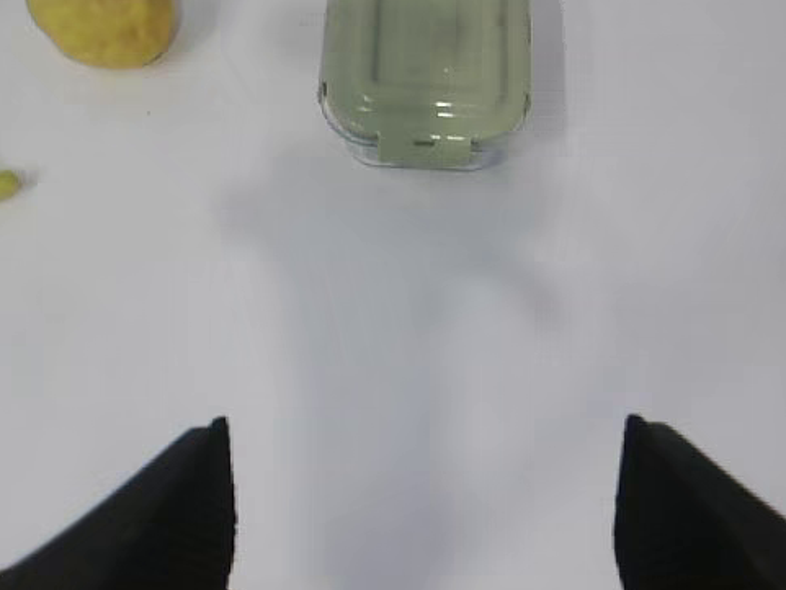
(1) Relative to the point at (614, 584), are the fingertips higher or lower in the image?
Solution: higher
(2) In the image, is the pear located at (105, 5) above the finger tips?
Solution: yes
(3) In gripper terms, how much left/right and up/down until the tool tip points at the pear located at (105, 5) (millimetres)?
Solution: left by 157 mm and up by 44 mm
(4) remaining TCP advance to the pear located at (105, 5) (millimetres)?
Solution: 344 mm
